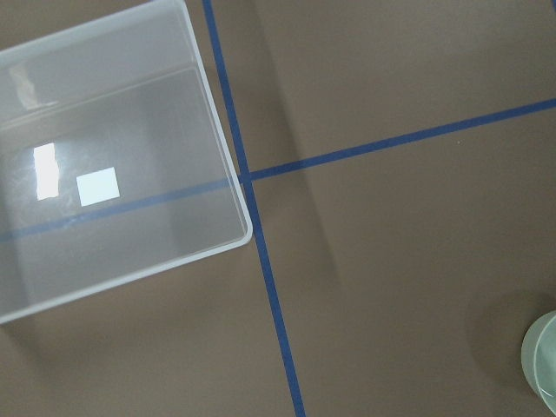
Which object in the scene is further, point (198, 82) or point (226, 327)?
point (198, 82)

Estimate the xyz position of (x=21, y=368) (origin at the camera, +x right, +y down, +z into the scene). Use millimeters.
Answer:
(-277, 170, 433)

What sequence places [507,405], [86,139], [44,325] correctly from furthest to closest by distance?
[86,139] → [44,325] → [507,405]

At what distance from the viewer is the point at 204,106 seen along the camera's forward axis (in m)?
0.469

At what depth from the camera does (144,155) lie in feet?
1.518

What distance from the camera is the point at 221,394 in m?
0.423

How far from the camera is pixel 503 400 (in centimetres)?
41.2

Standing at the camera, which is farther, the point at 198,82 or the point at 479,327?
the point at 198,82

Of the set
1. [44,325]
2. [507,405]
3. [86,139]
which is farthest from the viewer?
[86,139]

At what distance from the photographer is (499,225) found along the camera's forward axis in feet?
1.435

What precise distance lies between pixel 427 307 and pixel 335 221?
0.437 feet

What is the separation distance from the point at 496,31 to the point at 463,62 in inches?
2.17

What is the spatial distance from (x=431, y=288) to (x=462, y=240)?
0.063 m

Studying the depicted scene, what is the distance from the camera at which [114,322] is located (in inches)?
17.21

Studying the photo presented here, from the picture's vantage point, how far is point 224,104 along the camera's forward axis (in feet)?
1.537

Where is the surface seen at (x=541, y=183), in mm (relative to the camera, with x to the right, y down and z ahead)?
(289, -30, 442)

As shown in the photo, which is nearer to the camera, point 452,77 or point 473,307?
point 473,307

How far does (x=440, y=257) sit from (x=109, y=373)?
0.375 meters

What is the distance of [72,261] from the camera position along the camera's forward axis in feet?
1.470

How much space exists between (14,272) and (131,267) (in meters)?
0.133

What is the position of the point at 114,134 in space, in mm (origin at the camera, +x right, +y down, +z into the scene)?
(-190, -89, 467)

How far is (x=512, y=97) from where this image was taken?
17.99 inches

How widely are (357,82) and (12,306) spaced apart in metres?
0.460
